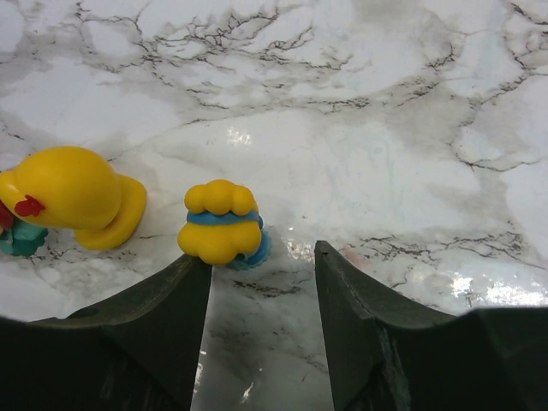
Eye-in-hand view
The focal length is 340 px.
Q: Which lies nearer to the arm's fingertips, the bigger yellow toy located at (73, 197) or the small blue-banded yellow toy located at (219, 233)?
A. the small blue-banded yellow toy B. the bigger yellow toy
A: A.
